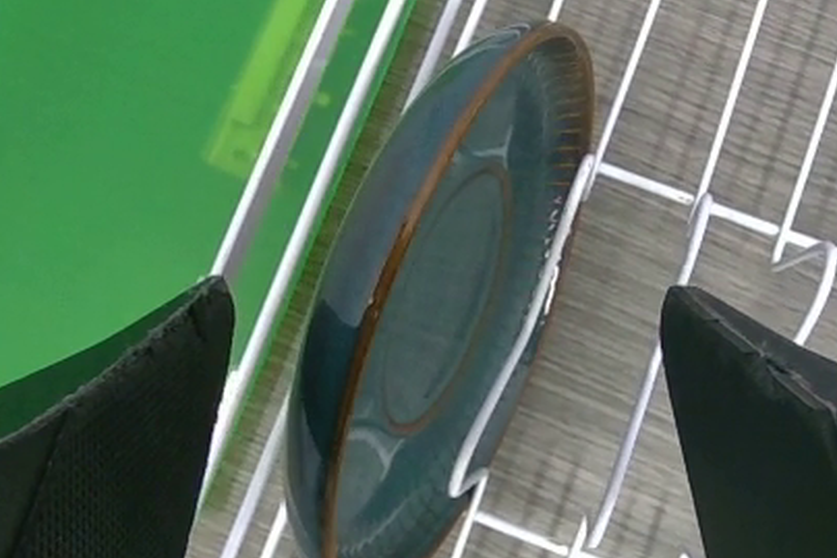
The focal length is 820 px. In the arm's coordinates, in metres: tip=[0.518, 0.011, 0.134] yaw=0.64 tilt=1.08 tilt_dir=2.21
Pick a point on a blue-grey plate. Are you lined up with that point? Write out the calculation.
Blue-grey plate: at (440, 252)
Where the gripper would land if lowered straight down: (453, 320)
Offset right in the image ≈ -0.003 m
Offset up in the image ≈ 0.015 m
Image right, in the arm's axes = (cos(yaw), sin(yaw)) = (cos(0.64), sin(0.64)) = (0.802, 0.597)
Image up, in the arm's axes = (-sin(yaw), cos(yaw)) = (-0.597, 0.802)
Move = offset right · image right + offset up · image up = -0.003 · (0.802, 0.597) + 0.015 · (-0.597, 0.802) = (-0.011, 0.010) m
New position = tip + move = (0.518, 0.011) + (-0.011, 0.010) = (0.507, 0.021) m
Length of the move = √((-0.011)² + 0.010²) = 0.015 m
Lined up (within 0.02 m)? 0.015 < 0.02, so yes
